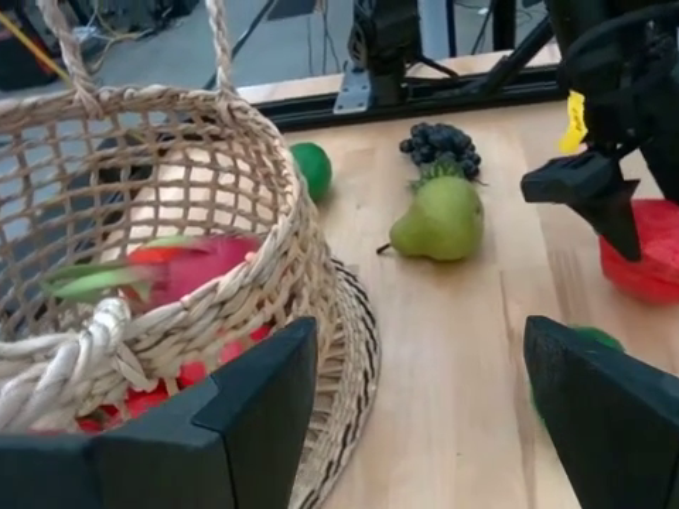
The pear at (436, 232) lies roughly 0.319 m from the fingertips.
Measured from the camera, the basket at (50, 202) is 0.405 m away.
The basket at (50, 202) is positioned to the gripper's left.
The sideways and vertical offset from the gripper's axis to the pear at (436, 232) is 0.042 m right and 0.066 m down.
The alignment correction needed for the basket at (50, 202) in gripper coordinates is 0.305 m left and 0.036 m down.
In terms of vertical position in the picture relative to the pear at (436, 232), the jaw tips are further down.
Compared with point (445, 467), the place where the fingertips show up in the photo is higher.
